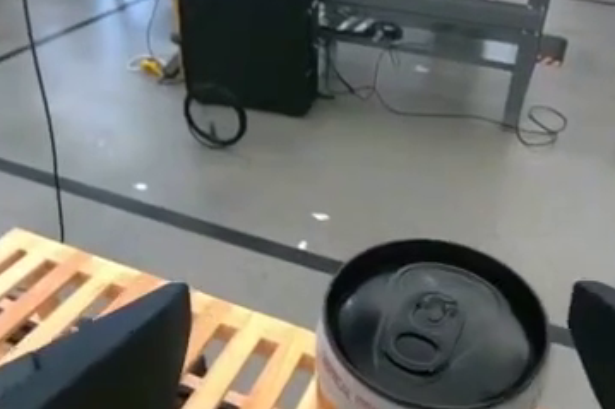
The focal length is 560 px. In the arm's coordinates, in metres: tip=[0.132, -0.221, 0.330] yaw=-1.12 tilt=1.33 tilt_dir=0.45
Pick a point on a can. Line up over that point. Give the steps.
Can: pixel (432, 332)
Going straight down, the gripper lands at: (381, 382)
Gap right in the image: about 0.014 m
Gap up in the image: about 0.014 m
Image right, in the arm's axes = (cos(yaw), sin(yaw)) = (cos(-1.12), sin(-1.12)) = (0.436, -0.900)
Image up, in the arm's axes = (-sin(yaw), cos(yaw)) = (0.900, 0.436)
Move = gap right * image right + gap up * image up = 0.014 * (0.436, -0.900) + 0.014 * (0.900, 0.436) = (0.019, -0.006) m
New position = tip + move = (0.132, -0.221) + (0.019, -0.006) = (0.151, -0.227) m
Distance to move = sqrt(0.019^2 + (-0.006)^2) = 0.01992 m
Lined up already (within 0.02 m)? 0.01992 < 0.02, so yes
